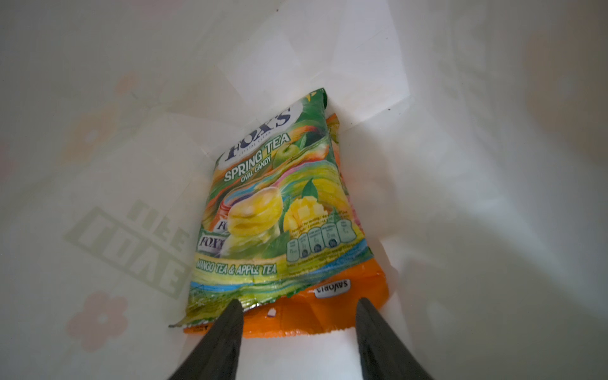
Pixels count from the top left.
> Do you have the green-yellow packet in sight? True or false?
true
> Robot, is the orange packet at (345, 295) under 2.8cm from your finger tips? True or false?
false
